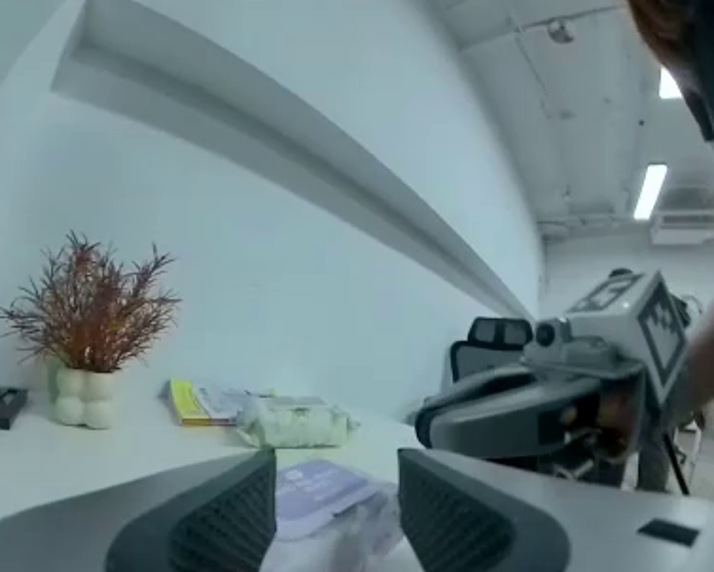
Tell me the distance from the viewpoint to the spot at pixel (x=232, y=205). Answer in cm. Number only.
65.3
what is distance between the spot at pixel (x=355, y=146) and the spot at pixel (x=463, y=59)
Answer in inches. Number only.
71.5
